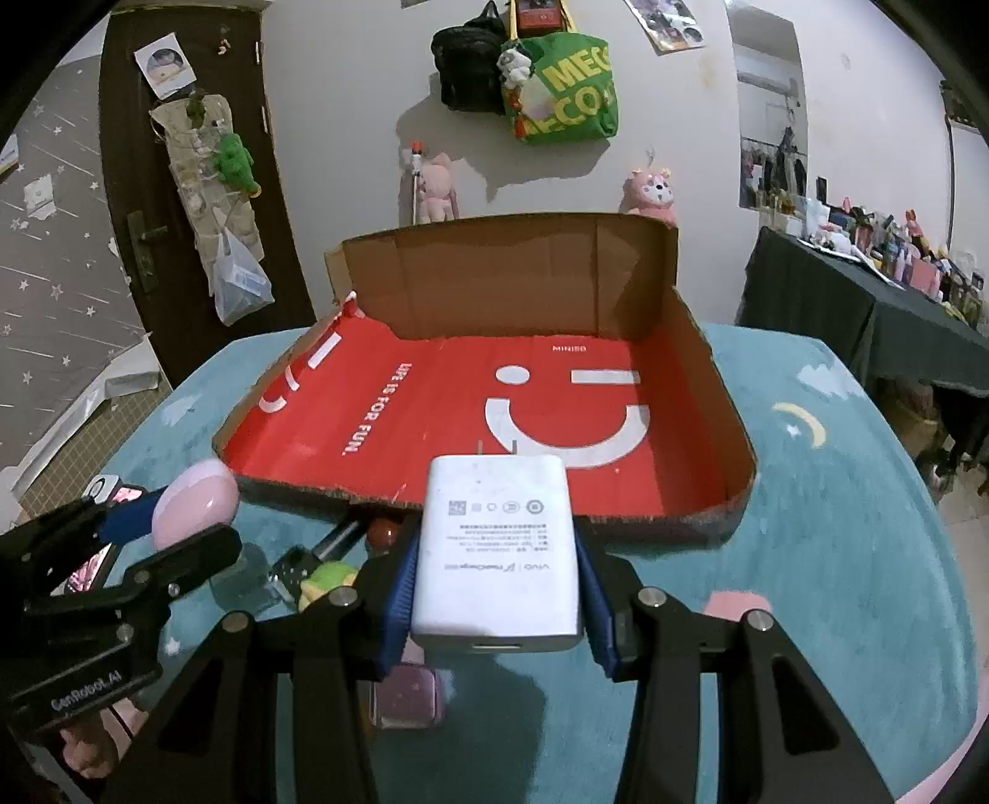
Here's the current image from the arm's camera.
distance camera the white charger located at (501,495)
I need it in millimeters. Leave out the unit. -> 110
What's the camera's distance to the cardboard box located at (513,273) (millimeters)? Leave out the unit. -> 375
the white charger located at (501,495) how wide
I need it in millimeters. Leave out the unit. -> 43
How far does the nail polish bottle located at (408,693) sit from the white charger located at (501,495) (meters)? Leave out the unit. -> 0.117
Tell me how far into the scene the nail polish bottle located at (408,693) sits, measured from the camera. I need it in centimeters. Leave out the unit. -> 14.3
